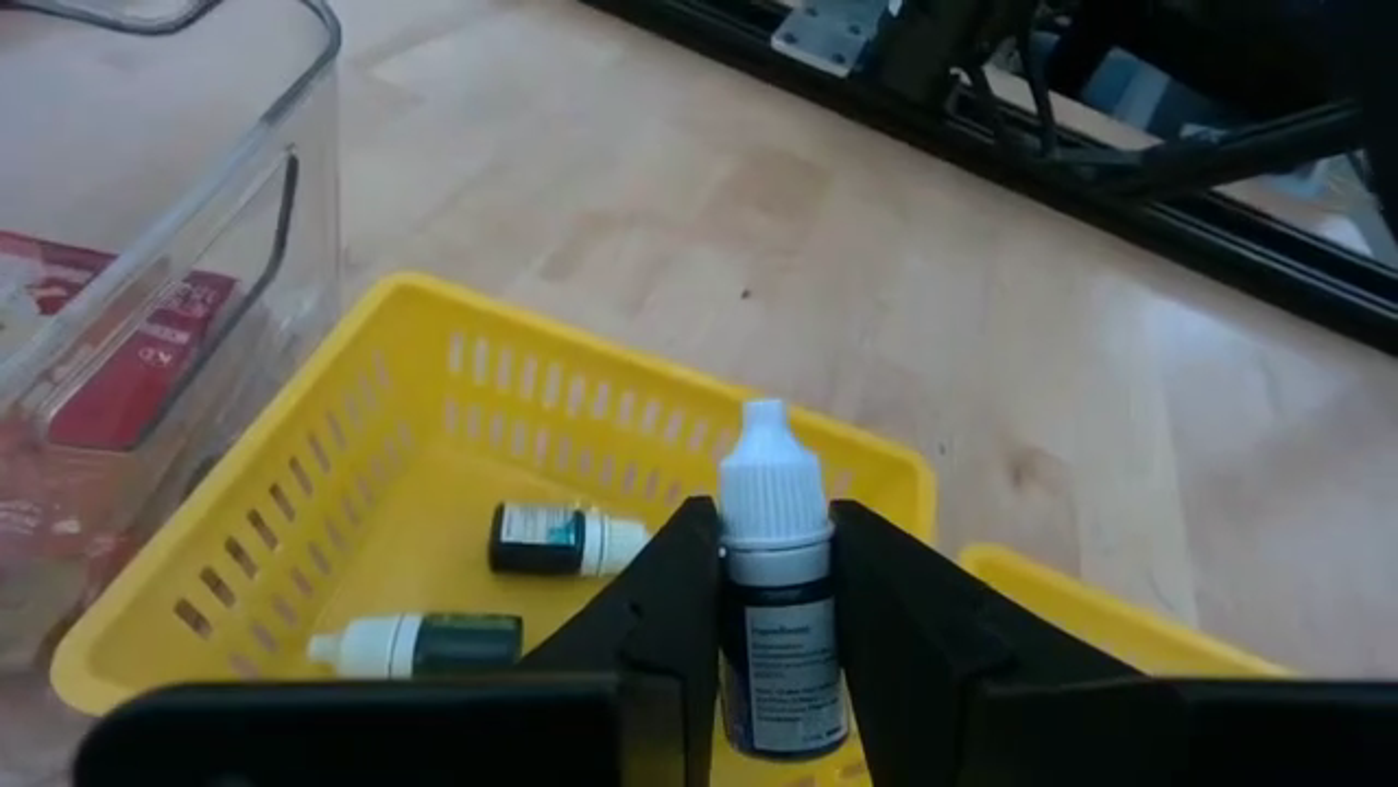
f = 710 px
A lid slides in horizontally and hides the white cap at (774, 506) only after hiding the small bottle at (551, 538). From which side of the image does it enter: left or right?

left

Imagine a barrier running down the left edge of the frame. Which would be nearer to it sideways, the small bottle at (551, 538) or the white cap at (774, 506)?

the small bottle

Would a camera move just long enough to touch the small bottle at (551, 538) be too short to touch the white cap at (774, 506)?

no

